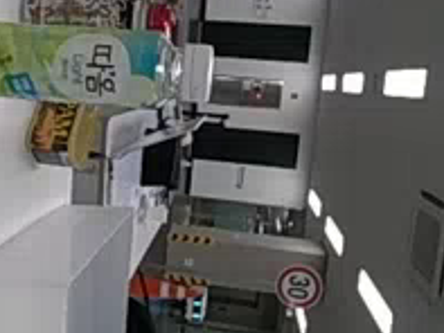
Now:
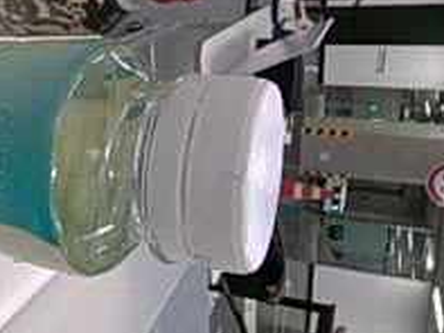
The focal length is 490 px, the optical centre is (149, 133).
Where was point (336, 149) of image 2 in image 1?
[200, 256]
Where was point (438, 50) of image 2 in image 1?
[286, 172]
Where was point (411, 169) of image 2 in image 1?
[264, 277]
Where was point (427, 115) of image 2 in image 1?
[277, 231]
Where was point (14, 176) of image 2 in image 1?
[144, 63]
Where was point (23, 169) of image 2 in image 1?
[147, 61]
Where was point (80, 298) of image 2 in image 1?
[64, 225]
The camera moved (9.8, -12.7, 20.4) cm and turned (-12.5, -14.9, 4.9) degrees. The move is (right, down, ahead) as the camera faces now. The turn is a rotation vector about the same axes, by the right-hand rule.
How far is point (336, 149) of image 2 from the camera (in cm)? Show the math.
In image 1: (200, 256)
Lens distortion: small
Corrected for the turn = (200, 256) rotated by (12.5, 14.9, -4.9) degrees = (339, 140)
Shift in y = 140 − 149 = -9 px, too small to triangulate
Depth ≈ 753.1 cm
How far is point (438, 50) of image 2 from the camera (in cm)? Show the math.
In image 1: (286, 172)
Lens distortion: small
Corrected for the turn = (286, 172) rotated by (12.5, 14.9, -4.9) degrees = (439, 43)
Shift in y = 43 − 50 = -7 px, too small to triangulate
Depth ≈ 808.5 cm
